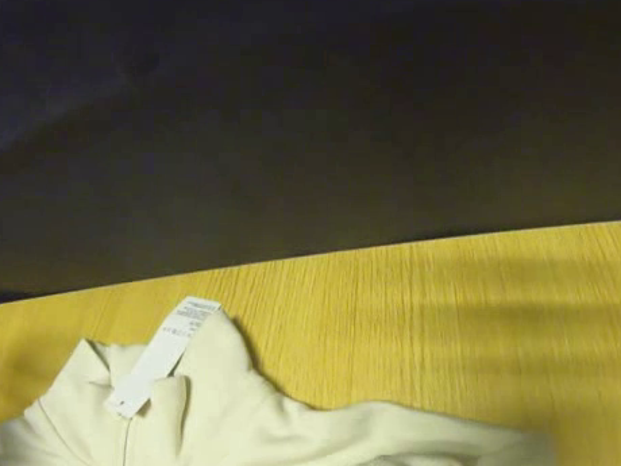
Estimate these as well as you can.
Measured from the camera, the point at (x=519, y=115) is eight inches away.
The point at (x=328, y=30) lies at a distance from the point at (x=519, y=115) of about four inches.
The point at (x=243, y=223) and the point at (x=412, y=365) sit about seven inches from each other.
The camera sees the point at (x=473, y=262) at a depth of eleven inches.
The point at (x=473, y=262) lies at a distance from the point at (x=99, y=143) of about eleven inches.
The point at (x=412, y=365) appears at a camera distance of nine inches.
The distance between the camera and the point at (x=591, y=280) comes out to nine inches.
The distance from the camera to the point at (x=328, y=30) is eight inches.
